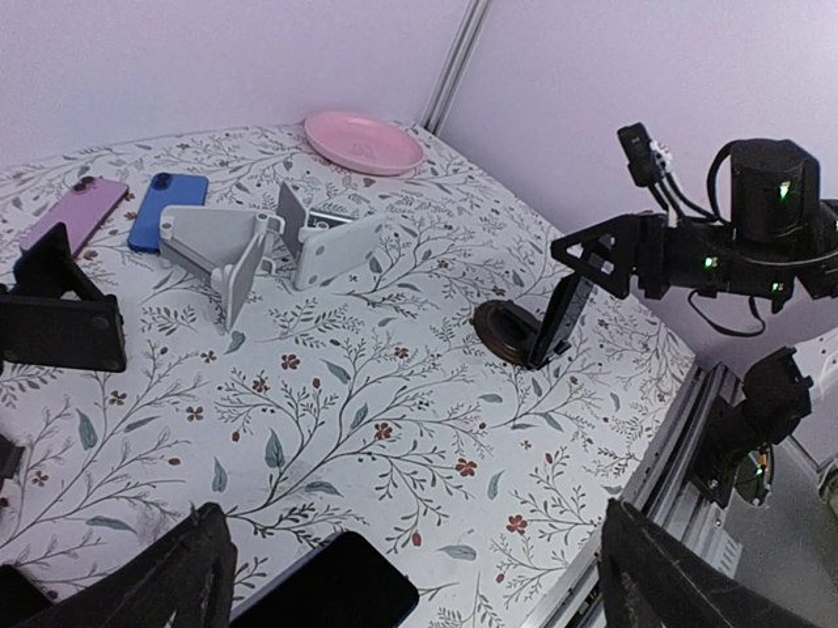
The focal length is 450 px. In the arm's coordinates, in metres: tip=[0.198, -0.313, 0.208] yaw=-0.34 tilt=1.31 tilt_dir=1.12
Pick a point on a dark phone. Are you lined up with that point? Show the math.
Dark phone: pixel (345, 585)
Where the gripper would land if lowered straight down: (298, 623)
Gap right in the picture ≈ 0.026 m
Gap up in the picture ≈ 0.028 m
Picture right, in the arm's axes = (cos(yaw), sin(yaw)) = (cos(-0.34), sin(-0.34)) = (0.943, -0.333)
Picture up, in the arm's axes = (-sin(yaw), cos(yaw)) = (0.333, 0.943)
Move = gap right · picture right + gap up · picture up = 0.026 · (0.943, -0.333) + 0.028 · (0.333, 0.943) = (0.034, 0.018) m
New position = tip + move = (0.198, -0.313) + (0.034, 0.018) = (0.232, -0.295) m
Length of the move = √(0.034² + 0.018²) = 0.038 m
Lined up (within 0.02 m)? 0.038 ≥ 0.02, so no
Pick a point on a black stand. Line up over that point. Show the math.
Black stand: pixel (47, 330)
Where the gripper would land if lowered straight down: (298, 623)
Gap right in the picture ≈ -0.218 m
Gap up in the picture ≈ 0.136 m
Picture right, in the arm's axes = (cos(yaw), sin(yaw)) = (cos(-0.34), sin(-0.34)) = (0.943, -0.333)
Picture up, in the arm's axes = (-sin(yaw), cos(yaw)) = (0.333, 0.943)
Move = gap right · picture right + gap up · picture up = -0.218 · (0.943, -0.333) + 0.136 · (0.333, 0.943) = (-0.160, 0.201) m
New position = tip + move = (0.198, -0.313) + (-0.160, 0.201) = (0.038, -0.112) m
Length of the move = √((-0.160)² + 0.201²) = 0.257 m
Lined up before moving (within 0.02 m)? 0.257 ≥ 0.02, so no
